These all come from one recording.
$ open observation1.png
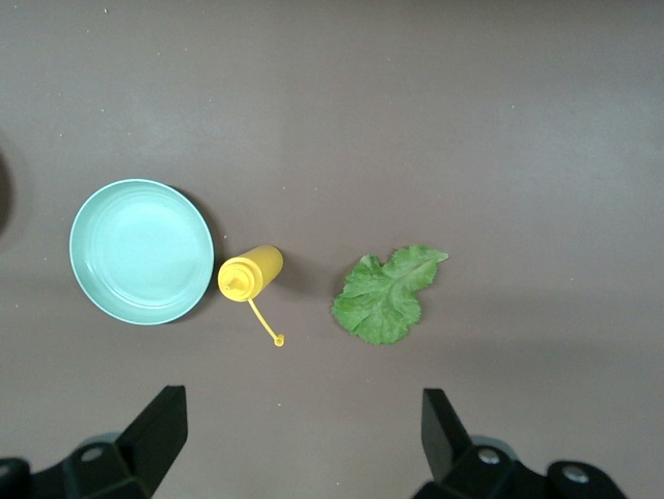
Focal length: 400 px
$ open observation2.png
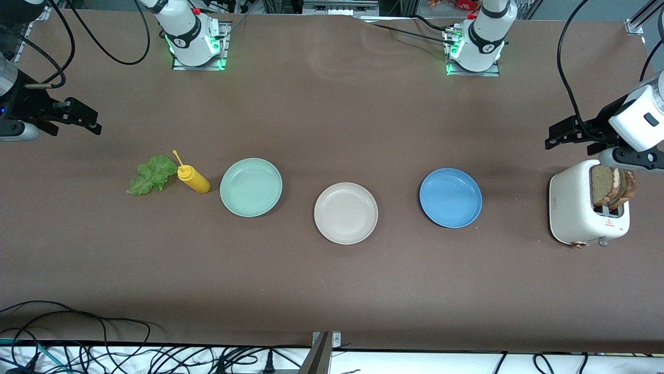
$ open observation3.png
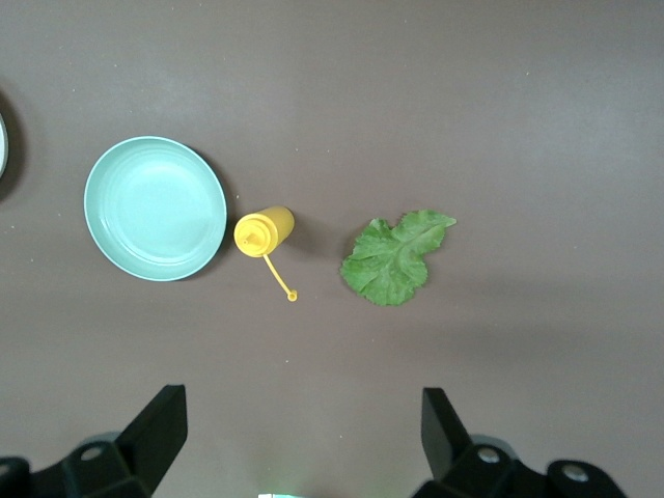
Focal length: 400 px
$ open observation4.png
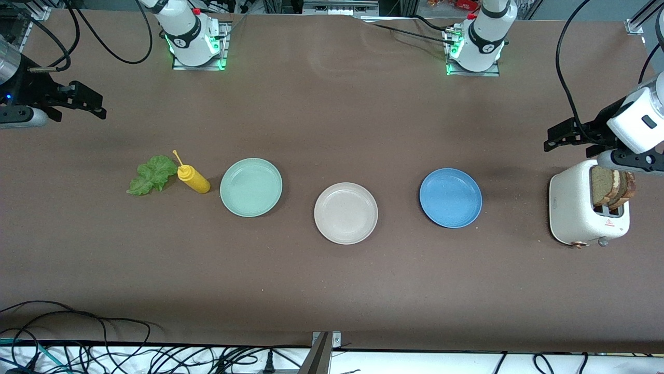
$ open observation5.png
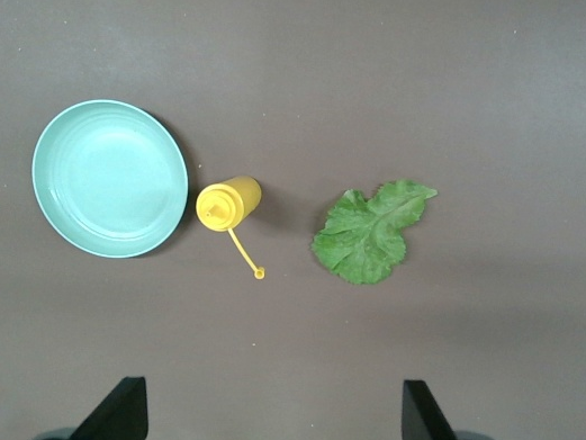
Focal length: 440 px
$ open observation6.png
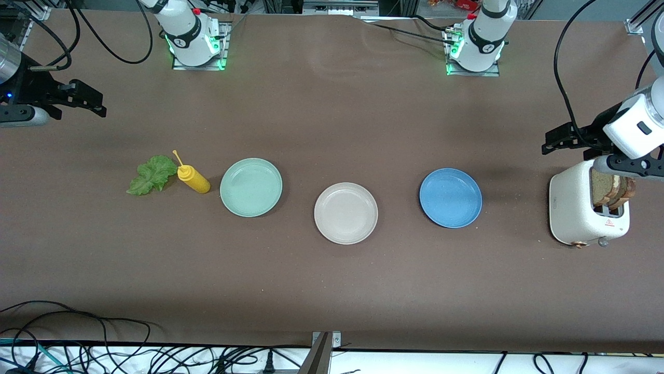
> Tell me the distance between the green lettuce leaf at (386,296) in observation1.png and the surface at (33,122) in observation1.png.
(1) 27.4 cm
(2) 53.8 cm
2
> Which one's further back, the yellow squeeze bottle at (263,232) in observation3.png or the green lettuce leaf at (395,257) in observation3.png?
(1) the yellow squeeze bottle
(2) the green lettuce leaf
2
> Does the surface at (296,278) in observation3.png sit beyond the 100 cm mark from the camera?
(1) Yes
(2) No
2
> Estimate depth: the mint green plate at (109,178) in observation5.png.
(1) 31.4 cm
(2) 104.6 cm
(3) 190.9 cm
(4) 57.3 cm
4
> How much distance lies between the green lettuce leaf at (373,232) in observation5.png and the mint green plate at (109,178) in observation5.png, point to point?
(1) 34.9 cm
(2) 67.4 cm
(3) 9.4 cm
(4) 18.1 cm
1
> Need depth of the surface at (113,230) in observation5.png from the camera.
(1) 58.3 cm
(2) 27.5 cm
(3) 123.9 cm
1
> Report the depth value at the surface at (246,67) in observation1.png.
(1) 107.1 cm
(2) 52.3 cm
2
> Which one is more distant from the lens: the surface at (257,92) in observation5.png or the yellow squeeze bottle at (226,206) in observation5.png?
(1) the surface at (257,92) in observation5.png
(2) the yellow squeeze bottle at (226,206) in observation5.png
1
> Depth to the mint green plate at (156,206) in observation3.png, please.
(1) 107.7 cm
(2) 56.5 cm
2
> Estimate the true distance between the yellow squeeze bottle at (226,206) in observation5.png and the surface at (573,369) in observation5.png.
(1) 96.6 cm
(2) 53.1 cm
2
